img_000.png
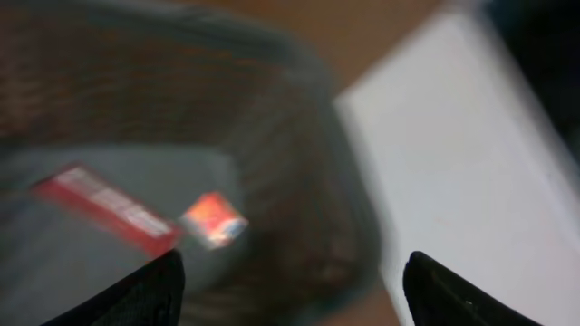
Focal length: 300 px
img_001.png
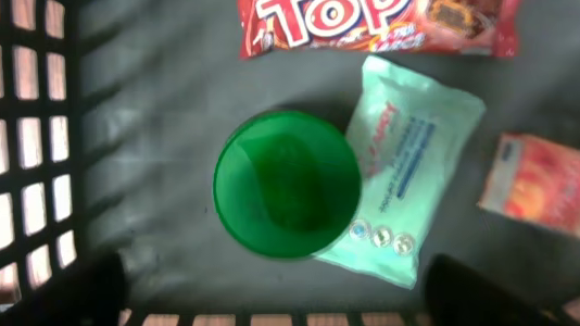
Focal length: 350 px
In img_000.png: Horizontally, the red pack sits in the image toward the left.
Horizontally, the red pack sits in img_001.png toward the right.
